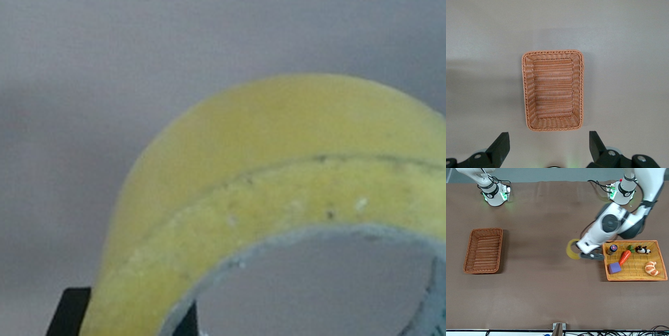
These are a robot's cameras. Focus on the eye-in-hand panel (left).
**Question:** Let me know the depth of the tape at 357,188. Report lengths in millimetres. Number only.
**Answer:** 115

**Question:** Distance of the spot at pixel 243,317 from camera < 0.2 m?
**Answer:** No.

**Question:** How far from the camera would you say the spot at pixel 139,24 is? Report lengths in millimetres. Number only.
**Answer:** 342

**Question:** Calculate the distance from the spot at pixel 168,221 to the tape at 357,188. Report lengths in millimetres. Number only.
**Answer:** 35

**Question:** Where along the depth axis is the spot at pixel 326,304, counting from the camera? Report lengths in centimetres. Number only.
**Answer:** 42.2

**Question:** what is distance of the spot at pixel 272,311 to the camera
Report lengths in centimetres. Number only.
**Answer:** 41.6

